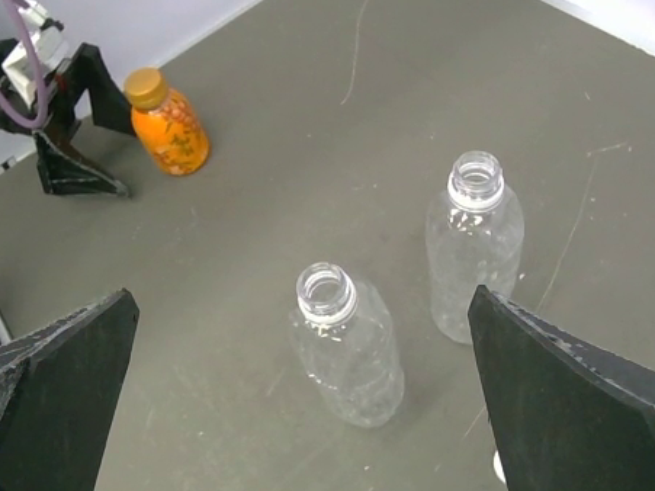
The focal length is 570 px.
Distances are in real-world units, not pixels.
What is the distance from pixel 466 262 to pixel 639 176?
0.279 m

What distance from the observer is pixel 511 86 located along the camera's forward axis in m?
0.620

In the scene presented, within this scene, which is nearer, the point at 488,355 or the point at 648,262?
the point at 488,355

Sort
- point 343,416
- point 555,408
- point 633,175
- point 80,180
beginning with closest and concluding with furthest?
point 555,408 < point 343,416 < point 633,175 < point 80,180

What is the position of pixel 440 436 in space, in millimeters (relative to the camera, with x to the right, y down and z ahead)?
(88, 149, 451)

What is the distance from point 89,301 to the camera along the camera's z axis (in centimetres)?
56.8

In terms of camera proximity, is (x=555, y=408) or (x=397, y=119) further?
(x=397, y=119)

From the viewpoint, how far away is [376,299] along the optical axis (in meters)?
0.337

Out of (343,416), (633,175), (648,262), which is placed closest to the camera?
(343,416)

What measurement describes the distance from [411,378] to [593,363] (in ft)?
1.284

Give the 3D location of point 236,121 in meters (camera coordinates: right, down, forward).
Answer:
(-0.108, -0.146, 0.661)

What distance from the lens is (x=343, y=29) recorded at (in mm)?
711

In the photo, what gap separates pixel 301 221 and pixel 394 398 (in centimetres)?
21.2

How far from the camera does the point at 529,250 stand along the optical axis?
51.9 cm

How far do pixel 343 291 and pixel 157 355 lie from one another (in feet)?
0.937

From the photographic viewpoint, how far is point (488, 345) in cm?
13.8

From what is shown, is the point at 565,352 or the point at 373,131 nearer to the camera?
the point at 565,352

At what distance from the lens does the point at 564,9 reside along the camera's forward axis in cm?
66.8

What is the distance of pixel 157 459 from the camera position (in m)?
0.478

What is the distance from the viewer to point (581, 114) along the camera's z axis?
0.585 meters

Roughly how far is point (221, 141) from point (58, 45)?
196 mm

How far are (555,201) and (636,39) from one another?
241 millimetres

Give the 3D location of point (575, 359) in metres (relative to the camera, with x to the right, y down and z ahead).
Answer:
(0.043, 0.020, 0.099)
